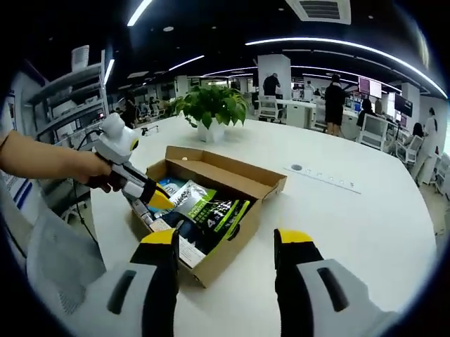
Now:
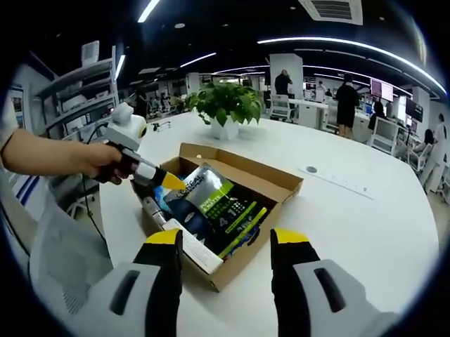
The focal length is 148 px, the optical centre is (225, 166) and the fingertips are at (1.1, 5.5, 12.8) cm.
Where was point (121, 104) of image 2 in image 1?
[112, 114]
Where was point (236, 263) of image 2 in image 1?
[219, 258]
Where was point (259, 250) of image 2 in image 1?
[244, 246]
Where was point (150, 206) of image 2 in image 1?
[138, 207]
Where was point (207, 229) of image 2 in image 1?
[196, 233]
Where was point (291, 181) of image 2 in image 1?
[273, 178]
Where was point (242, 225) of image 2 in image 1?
[228, 223]
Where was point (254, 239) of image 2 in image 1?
[235, 235]
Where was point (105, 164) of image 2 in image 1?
[95, 175]
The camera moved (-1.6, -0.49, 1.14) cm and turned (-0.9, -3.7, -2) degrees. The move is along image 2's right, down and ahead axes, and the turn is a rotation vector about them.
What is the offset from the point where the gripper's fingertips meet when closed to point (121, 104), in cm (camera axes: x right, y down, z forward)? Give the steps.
Same point in image 1: (112, 114)
Lens distortion: too large to triangulate
Depth by eye ~ 19.8 cm
Right of the camera ~ -18.3 cm
Down from the camera ~ -11.0 cm
From the fingertips = (right, down, depth) - fingertips = (-18.3, -11.0, 19.8) - (1.1, 5.5, 12.8) = (-19.4, -16.5, 7.0) cm
Is that point where the fingertips would close? no
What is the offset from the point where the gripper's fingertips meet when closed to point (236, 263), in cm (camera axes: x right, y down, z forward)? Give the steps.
Same point in image 1: (219, 258)
Lens distortion: too large to triangulate
Depth by eye ~ 16.3 cm
Right of the camera ~ 1.4 cm
Down from the camera ~ 12.8 cm
From the fingertips = (right, down, depth) - fingertips = (1.4, 12.8, 16.3) - (1.1, 5.5, 12.8) = (0.3, 7.3, 3.5) cm
Is that point where the fingertips would close? no
